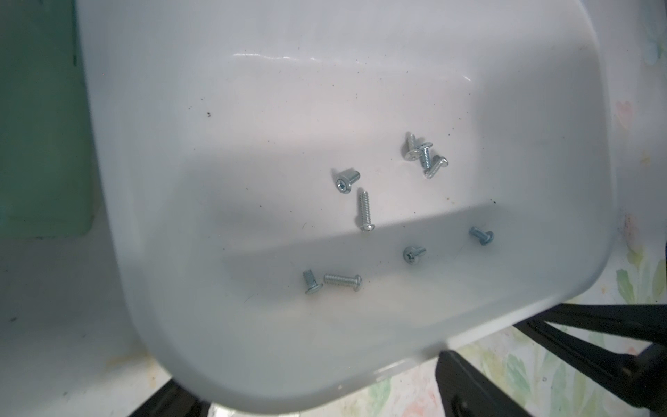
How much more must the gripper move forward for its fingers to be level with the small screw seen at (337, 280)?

4.8 cm.

